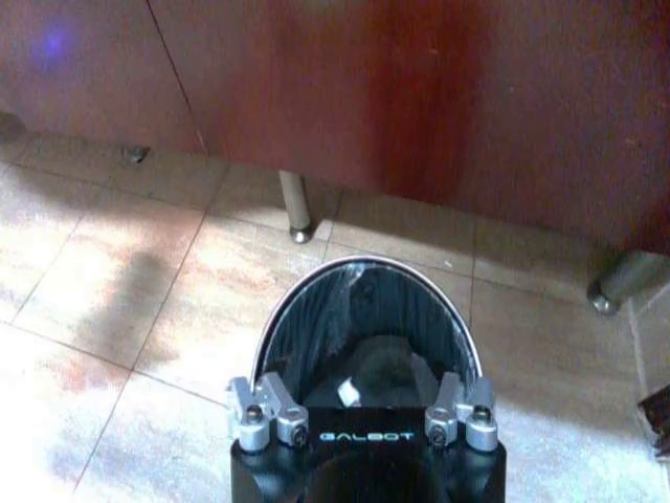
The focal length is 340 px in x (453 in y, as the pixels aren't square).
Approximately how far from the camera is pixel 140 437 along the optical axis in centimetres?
61.3

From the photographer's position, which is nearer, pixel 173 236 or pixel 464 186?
pixel 464 186

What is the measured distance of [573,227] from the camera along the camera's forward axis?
481mm

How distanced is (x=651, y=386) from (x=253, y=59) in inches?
28.46

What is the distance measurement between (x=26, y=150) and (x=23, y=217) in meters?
0.20

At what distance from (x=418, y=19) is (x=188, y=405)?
23.87 inches

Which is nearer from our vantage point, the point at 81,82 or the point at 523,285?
the point at 81,82

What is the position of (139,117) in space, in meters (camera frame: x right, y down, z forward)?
(-0.341, -0.180, 0.579)

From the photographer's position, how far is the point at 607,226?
1.517 ft

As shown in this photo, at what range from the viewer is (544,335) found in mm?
634

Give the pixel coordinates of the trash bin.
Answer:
(314,314)

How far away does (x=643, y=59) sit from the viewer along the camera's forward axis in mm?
326

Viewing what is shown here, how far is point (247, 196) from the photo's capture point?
829 millimetres

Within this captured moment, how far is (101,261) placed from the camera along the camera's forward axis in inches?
30.80

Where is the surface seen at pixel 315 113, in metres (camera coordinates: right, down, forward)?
(-0.032, -0.152, 0.476)

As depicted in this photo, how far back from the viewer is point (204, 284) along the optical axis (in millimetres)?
743

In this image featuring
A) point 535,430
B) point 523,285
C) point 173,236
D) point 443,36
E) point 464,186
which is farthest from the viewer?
point 173,236

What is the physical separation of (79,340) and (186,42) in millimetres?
543
